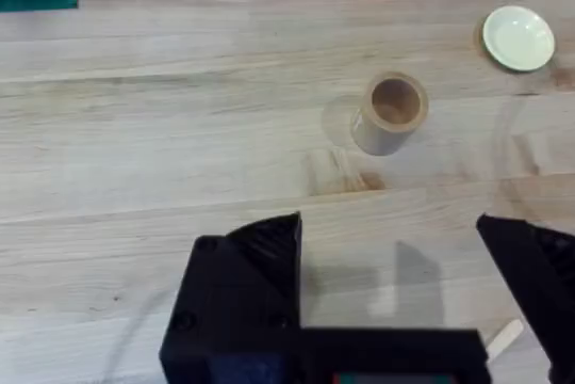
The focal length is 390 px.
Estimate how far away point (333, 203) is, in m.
0.37
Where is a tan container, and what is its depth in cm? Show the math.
Pixel: (405, 110)
Edges: (374, 154), (407, 76)
Apparent span = √((407 - 374)² + (154 - 76)²) = 85 px
True span ≈ 7.7 cm
Depth = focal length × true span / apparent span = 390 × 7.7 / 85 = 35.3 cm
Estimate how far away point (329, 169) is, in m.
0.38
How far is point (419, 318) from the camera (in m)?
0.35
